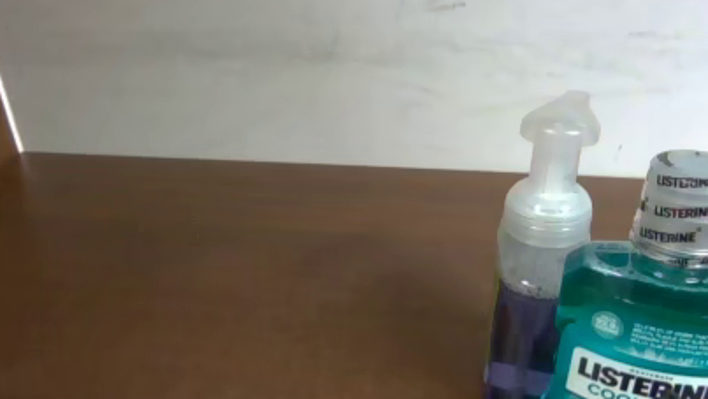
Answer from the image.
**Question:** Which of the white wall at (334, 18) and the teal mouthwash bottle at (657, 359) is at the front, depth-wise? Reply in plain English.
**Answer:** Out of the white wall at (334, 18) and the teal mouthwash bottle at (657, 359), closest to the camera is the teal mouthwash bottle.

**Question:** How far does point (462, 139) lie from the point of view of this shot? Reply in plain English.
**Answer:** The range from the camera to point (462, 139) is 61.8 cm.

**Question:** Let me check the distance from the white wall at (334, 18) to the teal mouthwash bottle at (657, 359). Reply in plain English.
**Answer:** The distance of the white wall at (334, 18) from the teal mouthwash bottle at (657, 359) is about 47.3 cm.

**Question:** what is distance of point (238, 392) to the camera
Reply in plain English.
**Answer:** Point (238, 392) appears at a camera distance of 34.5 cm.

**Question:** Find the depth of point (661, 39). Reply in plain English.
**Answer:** Looking through the camera, point (661, 39) is about 53.7 cm away.

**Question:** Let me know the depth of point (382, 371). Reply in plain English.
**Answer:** The range from the camera to point (382, 371) is 35.6 cm.

